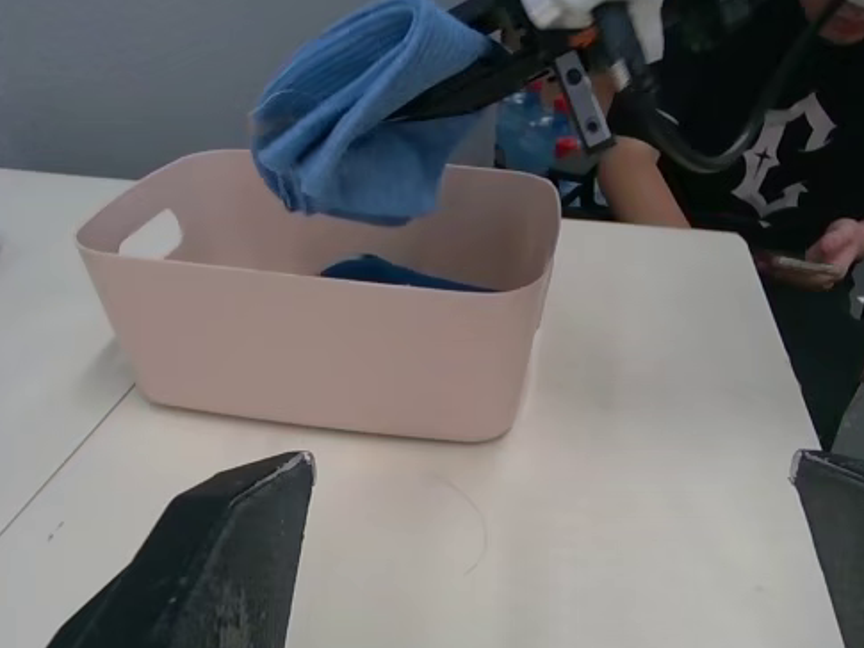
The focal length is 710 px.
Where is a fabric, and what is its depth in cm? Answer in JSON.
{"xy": [332, 157], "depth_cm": 27.7}
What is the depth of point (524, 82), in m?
0.288
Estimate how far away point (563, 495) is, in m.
0.345
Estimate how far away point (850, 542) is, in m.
0.083
